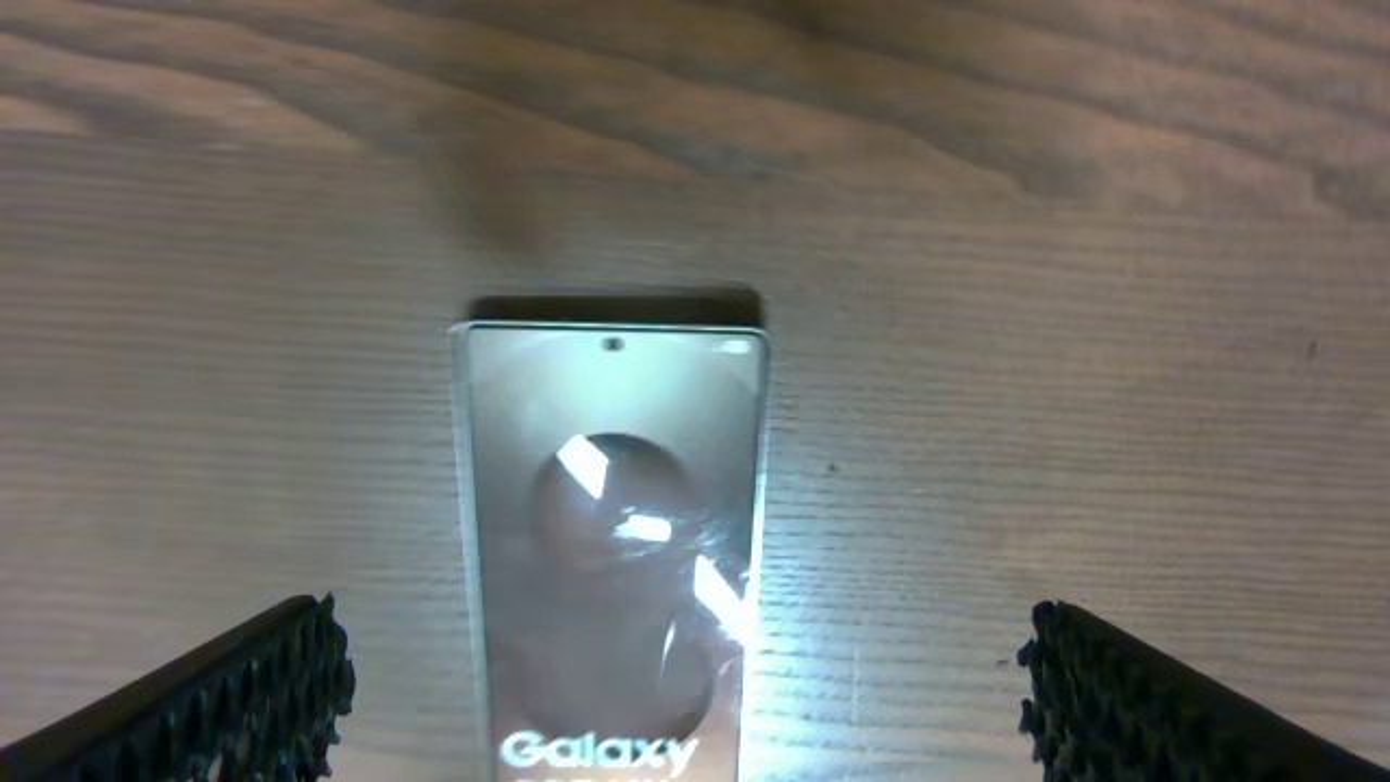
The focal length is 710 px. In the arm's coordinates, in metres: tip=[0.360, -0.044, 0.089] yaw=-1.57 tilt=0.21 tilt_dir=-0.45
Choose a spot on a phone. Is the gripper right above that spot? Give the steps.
Phone: pixel (604, 409)
Going straight down, the gripper lands at: (664, 425)
Error right in the image ≈ -0.015 m
Error up in the image ≈ 0.005 m
Image right, in the arm's axes = (cos(yaw), sin(yaw)) = (cos(-1.57), sin(-1.57)) = (0.001, -1.000)
Image up, in the arm's axes = (-sin(yaw), cos(yaw)) = (1.000, 0.001)
Move = error right · image right + error up · image up = -0.015 · (0.001, -1.000) + 0.005 · (1.000, 0.001) = (0.005, 0.015) m
Goal = tip + move = (0.360, -0.044) + (0.005, 0.015) = (0.365, -0.029) m
Distance to move = √(0.005² + 0.015²) = 0.016 m
Lined up (within 0.02 m)? 0.016 < 0.02, so yes
